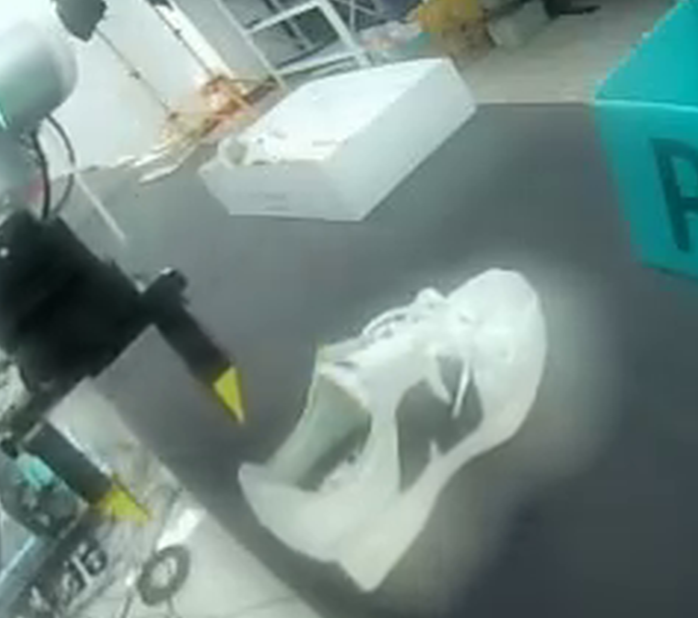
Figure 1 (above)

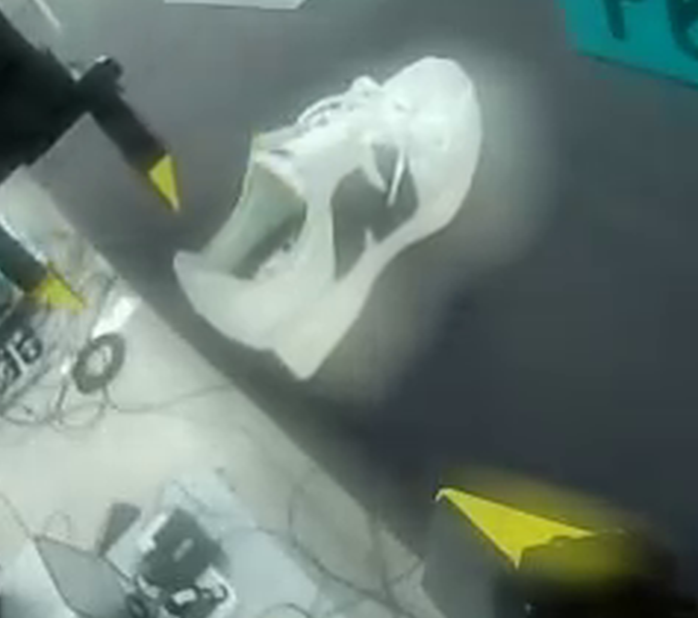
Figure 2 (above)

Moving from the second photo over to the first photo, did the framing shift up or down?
up
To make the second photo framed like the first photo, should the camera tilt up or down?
up
